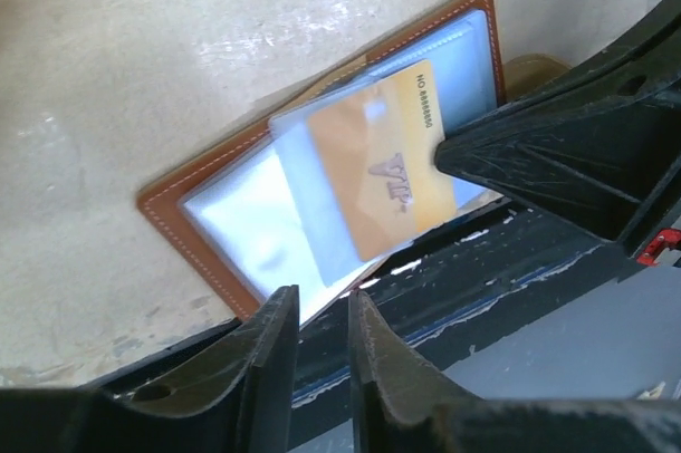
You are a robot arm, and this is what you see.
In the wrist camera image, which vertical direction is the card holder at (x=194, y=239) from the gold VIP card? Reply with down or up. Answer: down
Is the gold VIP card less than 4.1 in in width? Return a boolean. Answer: true
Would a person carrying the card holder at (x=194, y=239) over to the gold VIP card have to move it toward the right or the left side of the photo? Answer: right
